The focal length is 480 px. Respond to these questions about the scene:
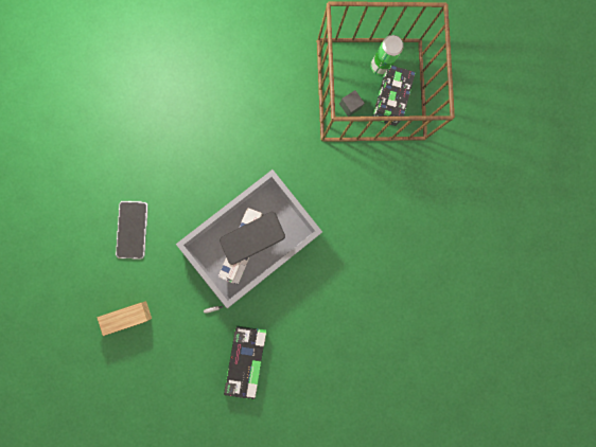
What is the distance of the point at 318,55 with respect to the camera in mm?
1287

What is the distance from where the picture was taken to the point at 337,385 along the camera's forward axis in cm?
123.5

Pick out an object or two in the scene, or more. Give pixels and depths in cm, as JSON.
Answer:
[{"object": "cube", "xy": [351, 103], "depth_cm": 125.6}, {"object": "box", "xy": [245, 362], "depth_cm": 119.2}, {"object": "can", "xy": [387, 54], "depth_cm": 118.8}, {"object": "phone", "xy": [252, 237], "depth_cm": 116.5}]

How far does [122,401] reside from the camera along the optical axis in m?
1.186

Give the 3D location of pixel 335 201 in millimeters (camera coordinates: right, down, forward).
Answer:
(101, -58, 1275)

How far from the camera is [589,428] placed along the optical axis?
4.205ft

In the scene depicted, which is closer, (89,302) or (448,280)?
(89,302)

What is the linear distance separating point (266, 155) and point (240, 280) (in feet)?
1.108

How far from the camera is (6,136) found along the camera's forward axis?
1217 millimetres

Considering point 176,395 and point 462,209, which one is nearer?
point 176,395

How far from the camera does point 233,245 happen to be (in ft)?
3.859

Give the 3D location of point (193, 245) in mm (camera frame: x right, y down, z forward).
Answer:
(-270, 56, 1230)

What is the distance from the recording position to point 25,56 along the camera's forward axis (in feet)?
4.060

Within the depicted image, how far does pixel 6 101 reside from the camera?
1224 mm

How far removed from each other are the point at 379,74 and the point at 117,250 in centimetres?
83.6

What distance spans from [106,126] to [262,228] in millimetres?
495

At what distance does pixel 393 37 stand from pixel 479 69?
31.4 cm
